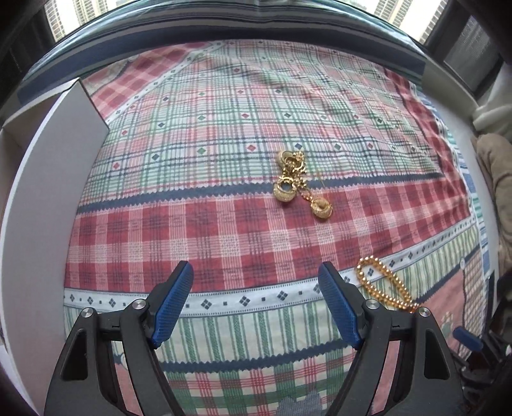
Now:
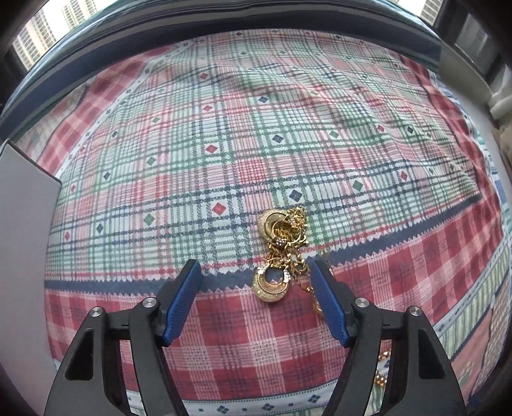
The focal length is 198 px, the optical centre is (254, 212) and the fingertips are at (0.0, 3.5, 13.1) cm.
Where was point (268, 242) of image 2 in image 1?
[282, 167]
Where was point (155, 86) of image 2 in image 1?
[197, 71]
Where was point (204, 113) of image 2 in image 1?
[238, 94]
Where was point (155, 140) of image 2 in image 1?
[203, 106]
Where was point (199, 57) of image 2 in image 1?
[230, 55]
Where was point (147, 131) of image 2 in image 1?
[195, 99]
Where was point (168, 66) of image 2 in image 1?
[208, 58]
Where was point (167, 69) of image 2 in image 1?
[207, 61]
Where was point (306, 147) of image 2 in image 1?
[305, 122]
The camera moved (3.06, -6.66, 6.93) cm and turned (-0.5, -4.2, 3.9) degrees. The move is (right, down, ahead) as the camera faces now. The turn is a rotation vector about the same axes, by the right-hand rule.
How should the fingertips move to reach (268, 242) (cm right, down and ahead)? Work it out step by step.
Same point in image 1: (282, 167)
Lens distortion: small
With the camera's turn undone = (282, 167) rotated by (0.5, 4.2, -3.9) degrees = (294, 162)
Disparity in y = 162 − 242 = -80 px
Pixels from centre = 162 − 212 = -50 px
Depth = (focal length × move down − pixels from centre × move ahead) ÷ disparity = (198 × (-6.66) − (-50) × 6.93) ÷ (-80) = (-1318.68 − (-346.5)) ÷ (-80) = -972.18 ÷ (-80) = 12.2 cm
Right of the camera = (x − centre x) × depth ÷ focal length = (268 − 254) × 12.2 ÷ 198 = 0.9 cm
Down from the camera = (y − centre y) × depth ÷ focal length = (242 − 212) × 12.2 ÷ 198 = 1.8 cm
Offset = (right, down, depth) − fingertips = (0.9, 1.8, 12.2) − (0.0, 3.5, 13.1) = (0.9, -1.7, -0.9) cm
If I closed now, would that point be between the fingertips? maybe
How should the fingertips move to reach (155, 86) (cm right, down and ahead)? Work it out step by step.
Same point in image 1: (197, 71)
Lens distortion: too large to triangulate
Depth ≈ 17.4 cm
Right of the camera ≈ -11.5 cm
Down from the camera ≈ -14.5 cm
Offset = (right, down, depth) − fingertips = (-11.5, -14.5, 17.4) − (0.0, 3.5, 13.1) = (-11.5, -18.0, 4.3) cm
If I closed now, would that point be between the fingertips? no
